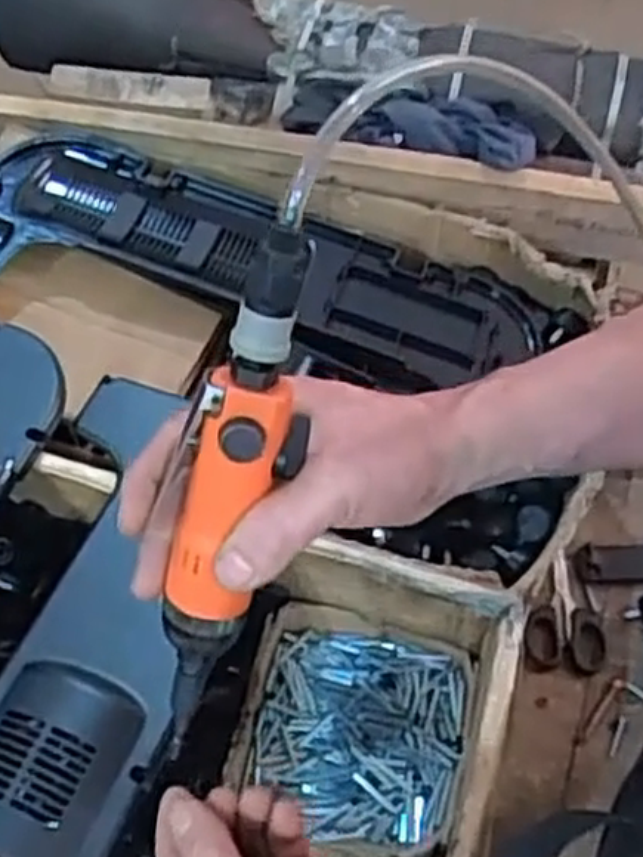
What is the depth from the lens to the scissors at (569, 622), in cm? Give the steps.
Edge pixels: (560, 551), (559, 666)
Actual span across the line of sight: about 9.6 cm
Span in pixels = sqrt((560 - 559)^2 + (666 - 551)^2) = 115 px
Focal length: about 1050 px
Depth = focal length * actual span / span in pixels = 1050 * 9.6 / 115 = 87.7 cm
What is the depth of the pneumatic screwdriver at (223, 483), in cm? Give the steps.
Edge pixels: (286, 225), (173, 757)
Actual span across the line of sight: about 24.6 cm
Span in pixels = sqrt((286 - 173)^2 + (757 - 225)^2) = 544 px
Depth = focal length * actual span / span in pixels = 1050 * 24.6 / 544 = 47.5 cm
